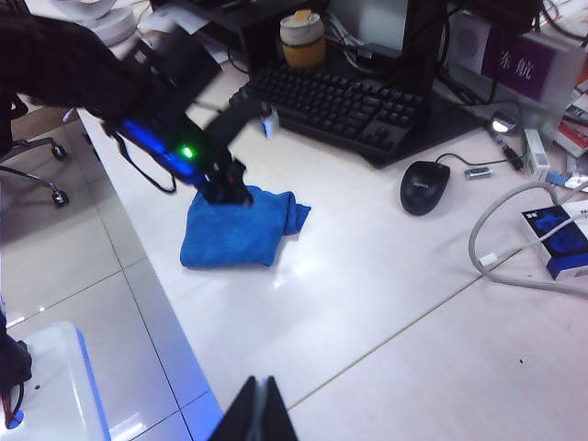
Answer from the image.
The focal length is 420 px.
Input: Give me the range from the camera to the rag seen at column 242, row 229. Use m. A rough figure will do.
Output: 0.59 m
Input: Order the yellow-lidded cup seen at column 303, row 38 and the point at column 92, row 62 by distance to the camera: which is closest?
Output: the point at column 92, row 62
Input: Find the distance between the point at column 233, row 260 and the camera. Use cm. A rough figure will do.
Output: 56 cm
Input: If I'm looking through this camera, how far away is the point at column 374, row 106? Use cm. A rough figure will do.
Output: 71 cm
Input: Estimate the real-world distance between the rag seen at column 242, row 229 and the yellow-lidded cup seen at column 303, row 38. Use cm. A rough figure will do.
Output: 43 cm
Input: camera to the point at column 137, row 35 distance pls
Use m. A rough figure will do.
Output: 1.16 m
